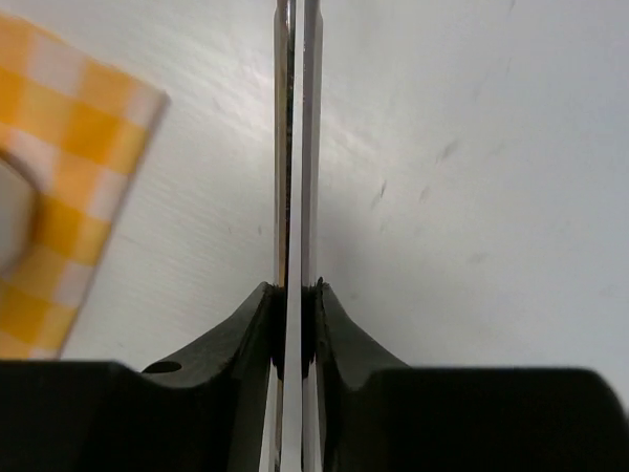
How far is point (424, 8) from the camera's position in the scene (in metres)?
0.213

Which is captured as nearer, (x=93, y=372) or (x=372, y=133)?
(x=93, y=372)

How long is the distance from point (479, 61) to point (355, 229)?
10.9 centimetres

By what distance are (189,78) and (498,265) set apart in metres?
0.195

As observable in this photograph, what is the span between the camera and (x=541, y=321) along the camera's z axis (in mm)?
232

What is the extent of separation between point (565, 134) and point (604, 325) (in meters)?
0.112

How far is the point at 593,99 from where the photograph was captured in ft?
0.720

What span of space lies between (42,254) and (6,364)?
0.715ft

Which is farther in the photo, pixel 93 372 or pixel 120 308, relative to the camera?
pixel 120 308

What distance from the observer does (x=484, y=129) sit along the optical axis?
0.723ft

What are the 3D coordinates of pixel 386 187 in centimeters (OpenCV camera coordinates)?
(3.9, -2.6, 22.3)

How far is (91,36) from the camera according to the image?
21.1 centimetres

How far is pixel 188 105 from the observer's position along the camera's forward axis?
215 millimetres

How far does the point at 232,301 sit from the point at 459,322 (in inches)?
5.07

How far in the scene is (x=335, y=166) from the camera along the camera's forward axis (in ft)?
0.724

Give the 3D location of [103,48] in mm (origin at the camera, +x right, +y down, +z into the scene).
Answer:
(-109, -97, 212)

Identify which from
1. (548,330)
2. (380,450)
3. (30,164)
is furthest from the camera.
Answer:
(548,330)

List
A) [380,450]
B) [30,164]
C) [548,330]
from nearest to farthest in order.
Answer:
1. [380,450]
2. [30,164]
3. [548,330]

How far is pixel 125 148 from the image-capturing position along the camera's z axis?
21.4cm

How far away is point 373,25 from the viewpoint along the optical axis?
8.40 inches

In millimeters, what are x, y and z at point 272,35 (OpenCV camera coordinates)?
(-22, -103, 213)

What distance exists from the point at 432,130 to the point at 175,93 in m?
0.137
